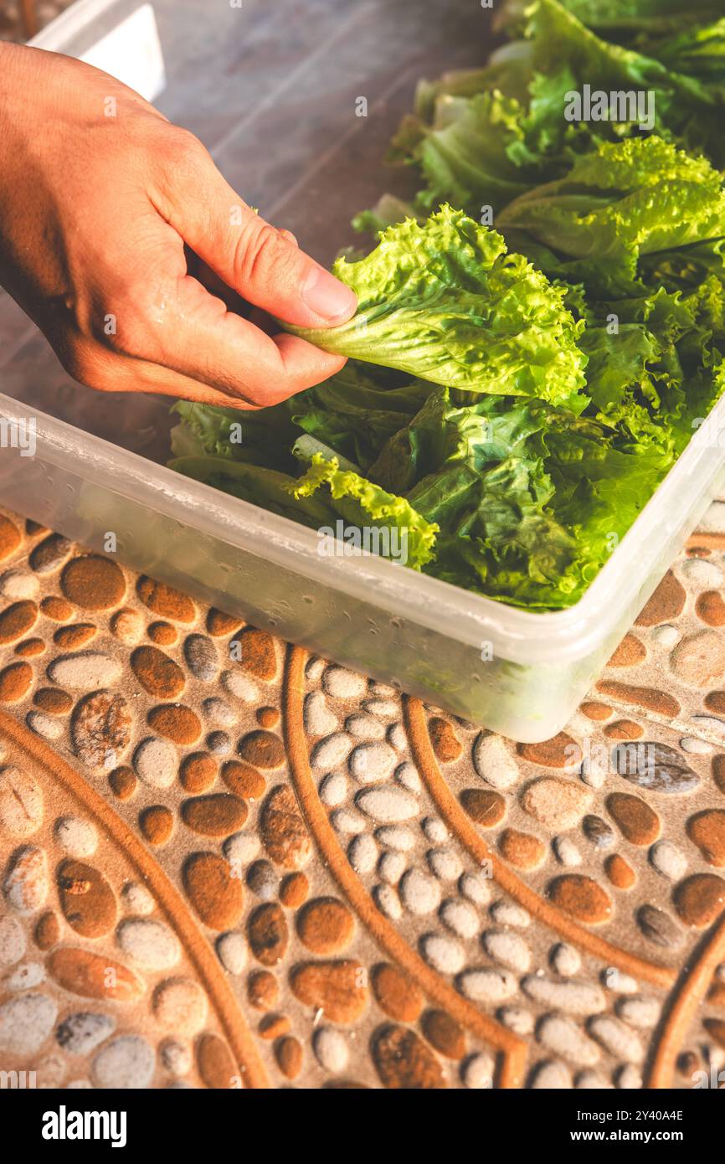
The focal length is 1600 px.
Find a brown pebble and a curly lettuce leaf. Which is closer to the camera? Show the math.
Brown pebble: pixel (93, 976), depth ≈ 52.3 cm
Curly lettuce leaf: pixel (457, 313), depth ≈ 58.6 cm
Compare the depths: 52.3 < 58.6
Closer to the camera: brown pebble
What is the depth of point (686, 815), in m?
0.56
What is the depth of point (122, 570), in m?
0.63
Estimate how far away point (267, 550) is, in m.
0.55
